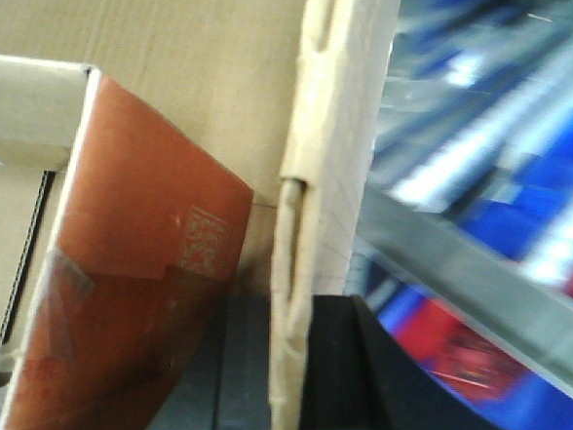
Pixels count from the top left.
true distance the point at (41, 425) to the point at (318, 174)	3.3 inches
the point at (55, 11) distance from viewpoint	12.4 inches
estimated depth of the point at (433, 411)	2.7 inches
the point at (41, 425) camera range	4.2 inches
